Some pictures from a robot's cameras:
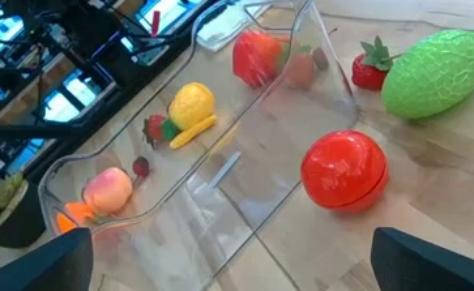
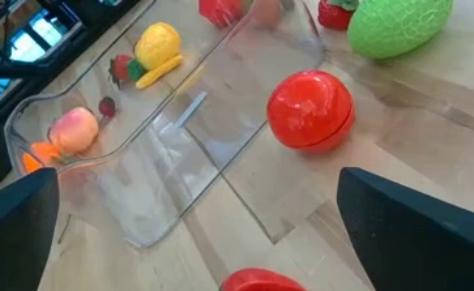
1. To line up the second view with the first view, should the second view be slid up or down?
down
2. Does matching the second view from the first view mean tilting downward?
yes
